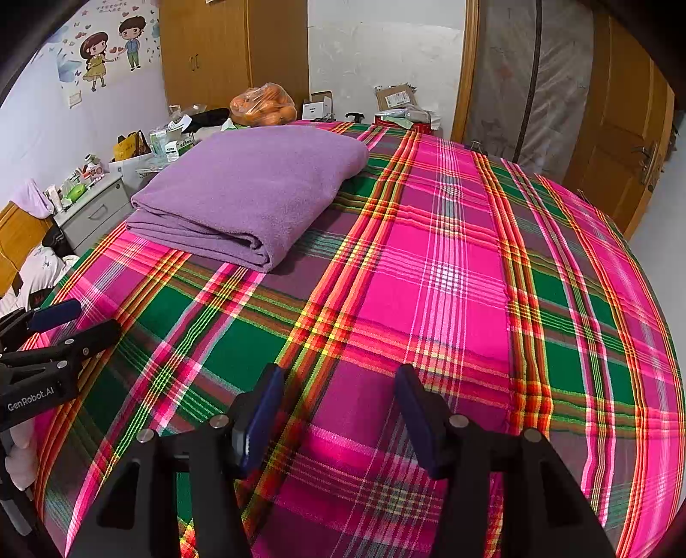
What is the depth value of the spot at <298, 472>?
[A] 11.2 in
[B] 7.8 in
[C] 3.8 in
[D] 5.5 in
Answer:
[C] 3.8 in
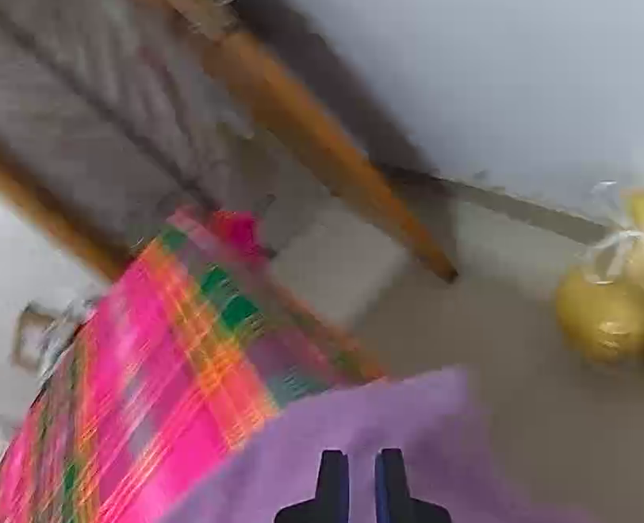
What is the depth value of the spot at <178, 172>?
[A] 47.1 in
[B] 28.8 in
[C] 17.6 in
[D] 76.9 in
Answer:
[D] 76.9 in
